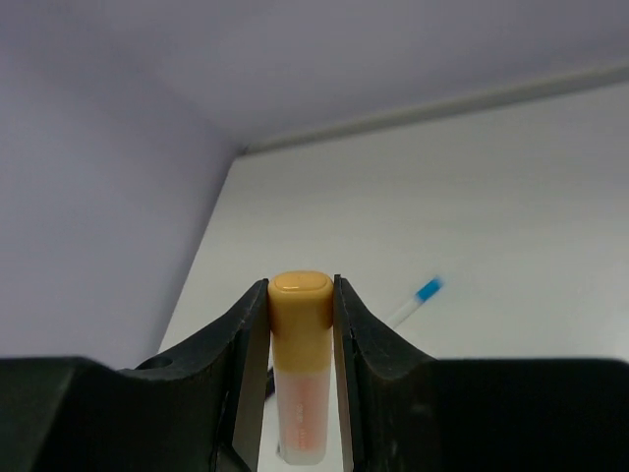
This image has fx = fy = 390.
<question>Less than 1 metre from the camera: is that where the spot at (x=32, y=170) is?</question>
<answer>Yep</answer>
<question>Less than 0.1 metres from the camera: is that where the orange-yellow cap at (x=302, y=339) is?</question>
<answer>Nope</answer>
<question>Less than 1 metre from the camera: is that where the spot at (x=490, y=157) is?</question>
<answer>Yep</answer>
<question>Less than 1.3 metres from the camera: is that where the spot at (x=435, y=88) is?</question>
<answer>Yep</answer>
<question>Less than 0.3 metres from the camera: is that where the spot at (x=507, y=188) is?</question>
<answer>Nope</answer>
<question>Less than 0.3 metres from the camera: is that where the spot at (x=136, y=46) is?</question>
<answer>Nope</answer>
